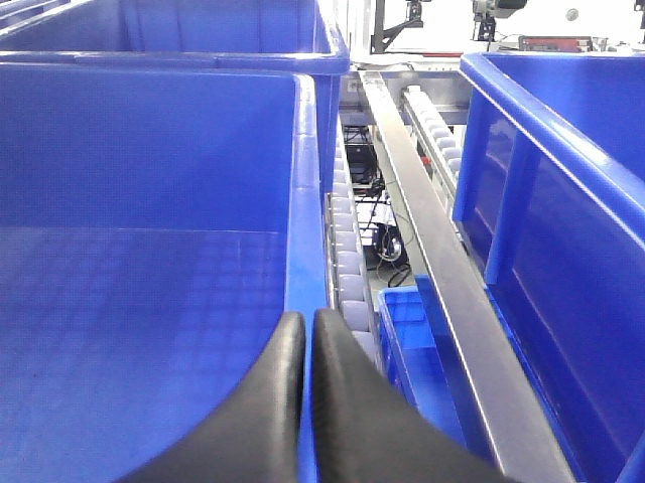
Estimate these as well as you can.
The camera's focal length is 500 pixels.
is the roller lane near (x=348, y=262) on the gripper's right side
True or false?

True.

Quick check: fingertips to the roller lane near (x=348, y=262), along the approach axis, how far?

About 13.0 inches.

